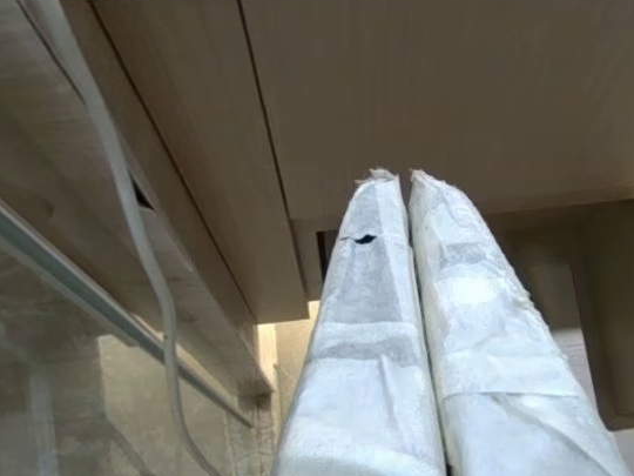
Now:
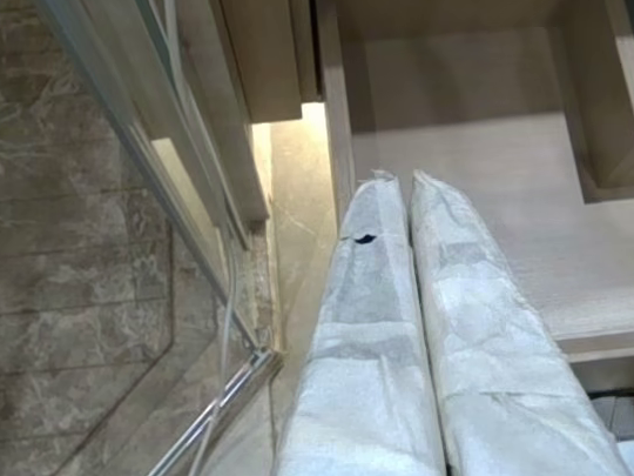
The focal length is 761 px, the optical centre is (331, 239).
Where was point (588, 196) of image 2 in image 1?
[608, 421]
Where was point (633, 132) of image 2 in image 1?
out of view
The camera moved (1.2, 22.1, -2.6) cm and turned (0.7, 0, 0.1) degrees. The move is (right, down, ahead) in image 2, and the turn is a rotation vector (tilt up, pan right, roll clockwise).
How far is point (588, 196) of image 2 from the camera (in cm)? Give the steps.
In image 1: (608, 421)
Lens distortion: small
Without the rotation = (608, 421) rotated by (-0.7, 0, -0.1) degrees = (609, 430)
Disparity in y = 430 - 196 = 234 px
Pixels from centre = 430 - 239 = 191 px
Depth = (focal length * move down - pixels from centre * move ahead) / disparity = (761 * 22.1 - 191 * (-2.6)) / 234 = (16818.1 - (-496.6)) / 234 = 17314.7 / 234 = 74.0 cm
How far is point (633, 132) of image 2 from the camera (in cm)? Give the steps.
In image 1: out of view, so can't triangulate
Estimated depth: about 64.4 cm
